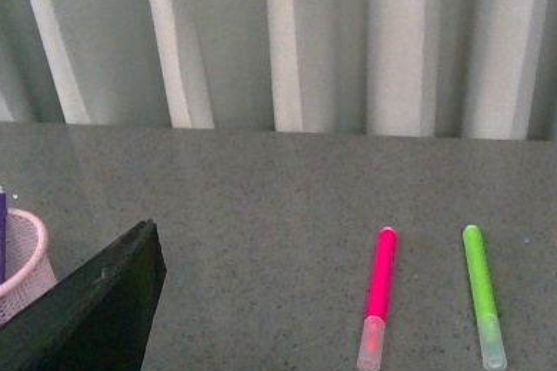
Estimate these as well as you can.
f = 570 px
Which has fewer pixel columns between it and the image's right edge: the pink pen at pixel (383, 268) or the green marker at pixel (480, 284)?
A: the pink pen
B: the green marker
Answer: B
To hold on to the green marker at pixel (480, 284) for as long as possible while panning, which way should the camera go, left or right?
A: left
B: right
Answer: B
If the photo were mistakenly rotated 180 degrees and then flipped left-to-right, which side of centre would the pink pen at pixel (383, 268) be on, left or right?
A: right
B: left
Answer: A
